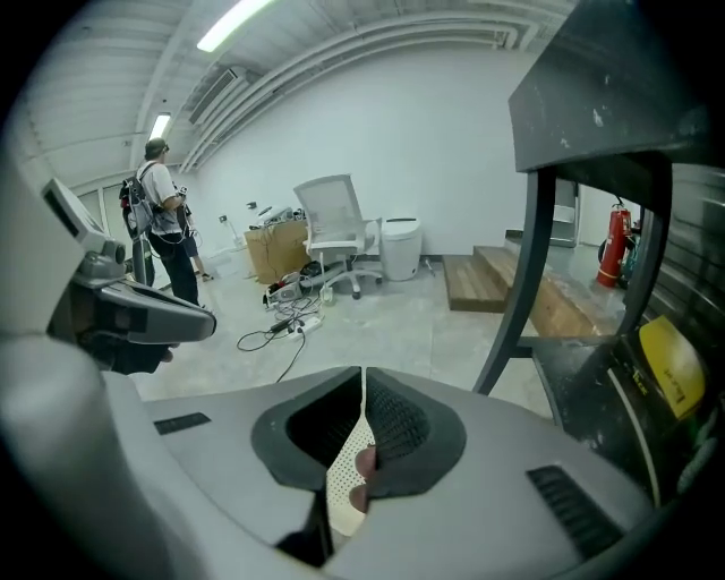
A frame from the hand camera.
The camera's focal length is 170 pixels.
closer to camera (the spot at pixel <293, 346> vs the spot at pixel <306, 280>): the spot at pixel <293, 346>
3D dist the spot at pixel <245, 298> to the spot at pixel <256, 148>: 2.33 m
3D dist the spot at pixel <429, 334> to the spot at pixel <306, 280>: 1.05 m
